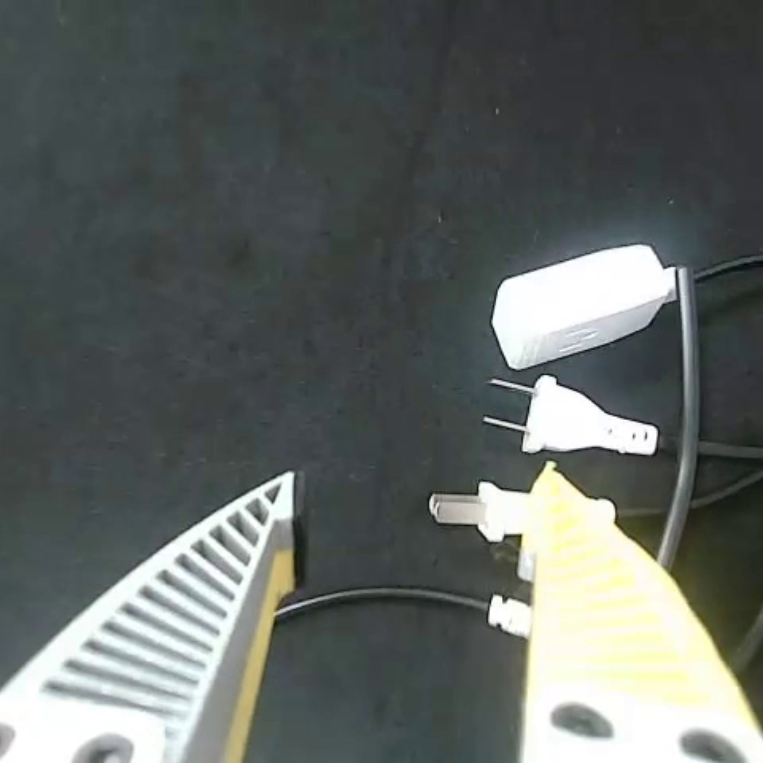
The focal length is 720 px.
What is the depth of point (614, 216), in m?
0.253
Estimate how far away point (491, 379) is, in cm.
23.9
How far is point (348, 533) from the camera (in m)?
0.227
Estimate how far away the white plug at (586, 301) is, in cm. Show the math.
True span ≈ 5.6 cm
Edges: (495, 329), (675, 275)
Span in pixels = sqrt((675 - 495)^2 + (329 - 275)^2) = 188 px
Distance from the camera = focal length * true span / span in pixels = 720 * 5.6 / 188 = 21.4 cm
